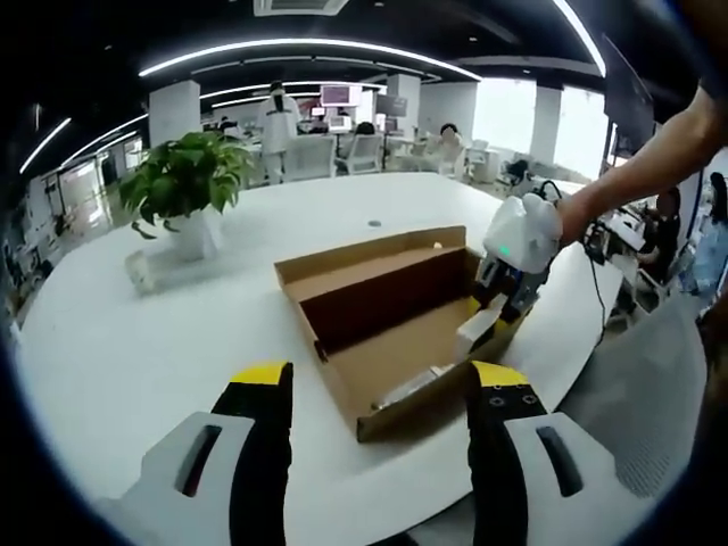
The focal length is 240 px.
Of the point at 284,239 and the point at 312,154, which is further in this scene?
the point at 312,154

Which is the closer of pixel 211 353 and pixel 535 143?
pixel 211 353

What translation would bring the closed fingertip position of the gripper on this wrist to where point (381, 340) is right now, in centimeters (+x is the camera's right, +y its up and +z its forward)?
(1.3, -5.9, 21.0)

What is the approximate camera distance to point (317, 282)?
39.7 centimetres

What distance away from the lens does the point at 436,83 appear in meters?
5.219

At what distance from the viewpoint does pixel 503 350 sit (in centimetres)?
31.6

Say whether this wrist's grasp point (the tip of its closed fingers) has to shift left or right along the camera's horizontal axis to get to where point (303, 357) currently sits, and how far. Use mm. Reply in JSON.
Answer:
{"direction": "left", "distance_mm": 95}

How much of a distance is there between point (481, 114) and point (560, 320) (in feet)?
19.461

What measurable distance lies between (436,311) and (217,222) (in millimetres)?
560

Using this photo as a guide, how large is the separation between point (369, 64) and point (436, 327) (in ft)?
21.034

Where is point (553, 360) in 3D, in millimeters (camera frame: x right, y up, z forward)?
(291, -156, 289)

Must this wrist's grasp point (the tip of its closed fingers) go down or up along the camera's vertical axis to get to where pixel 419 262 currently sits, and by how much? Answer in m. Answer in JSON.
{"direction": "up", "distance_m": 0.053}

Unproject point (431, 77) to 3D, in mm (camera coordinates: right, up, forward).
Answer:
(1562, 5070, 5005)

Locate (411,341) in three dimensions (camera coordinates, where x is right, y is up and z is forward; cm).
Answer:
(5.3, -11.2, 33.4)

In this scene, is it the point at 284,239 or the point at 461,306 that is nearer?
the point at 461,306

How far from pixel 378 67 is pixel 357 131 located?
4.199 m

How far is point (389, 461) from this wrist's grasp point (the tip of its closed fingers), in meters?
0.173

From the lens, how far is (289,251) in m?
0.530

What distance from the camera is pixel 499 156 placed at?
4094 millimetres

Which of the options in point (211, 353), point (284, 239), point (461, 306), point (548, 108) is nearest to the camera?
point (211, 353)

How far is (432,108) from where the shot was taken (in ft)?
18.491

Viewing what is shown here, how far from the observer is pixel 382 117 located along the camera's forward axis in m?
3.622

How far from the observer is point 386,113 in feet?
11.110

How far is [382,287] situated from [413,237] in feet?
0.654

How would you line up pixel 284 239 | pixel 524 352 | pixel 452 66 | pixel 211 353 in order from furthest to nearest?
pixel 452 66 > pixel 284 239 > pixel 524 352 > pixel 211 353

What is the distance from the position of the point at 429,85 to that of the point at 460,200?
22.196 ft

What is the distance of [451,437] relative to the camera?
0.214m
